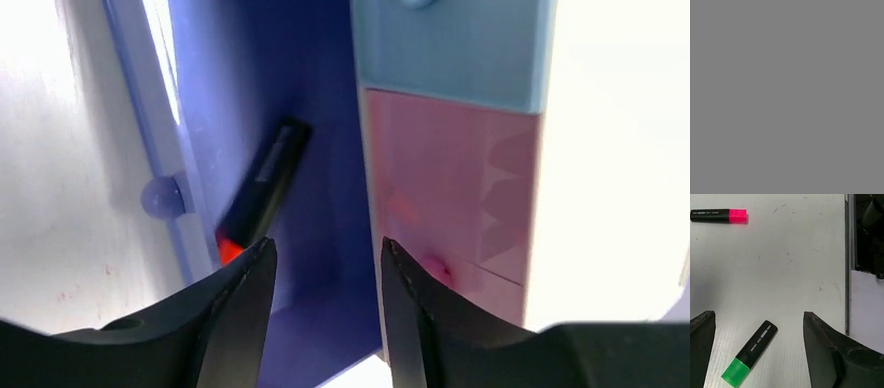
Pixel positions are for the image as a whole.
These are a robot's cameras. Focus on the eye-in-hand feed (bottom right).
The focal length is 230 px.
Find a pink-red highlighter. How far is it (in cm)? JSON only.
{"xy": [719, 215], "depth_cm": 42.3}
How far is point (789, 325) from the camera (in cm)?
35.9
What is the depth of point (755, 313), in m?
0.364
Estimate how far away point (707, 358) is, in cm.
13.4
